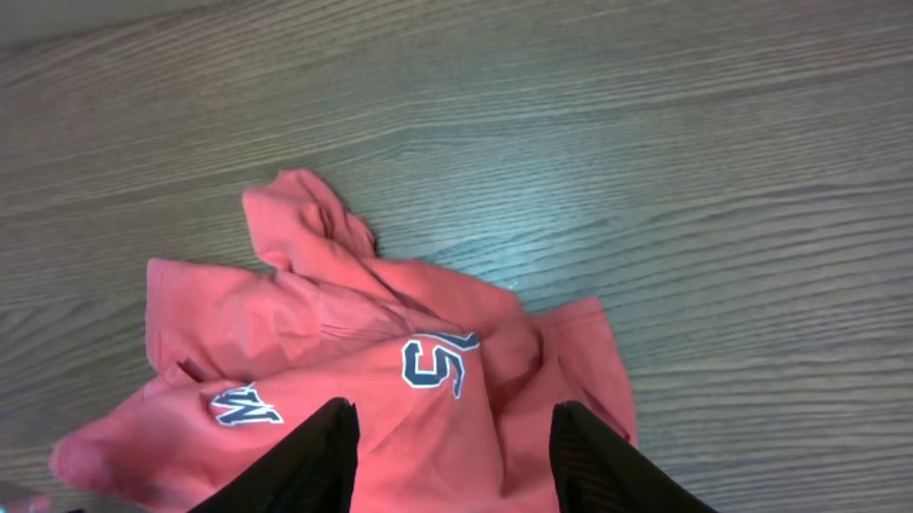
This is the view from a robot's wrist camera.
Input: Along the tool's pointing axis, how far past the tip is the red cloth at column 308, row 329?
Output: 22.4 centimetres.
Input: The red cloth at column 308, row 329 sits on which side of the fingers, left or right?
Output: Left.
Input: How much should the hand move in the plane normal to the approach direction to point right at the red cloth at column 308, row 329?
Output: 11.1 centimetres to the left, 12.7 centimetres down.
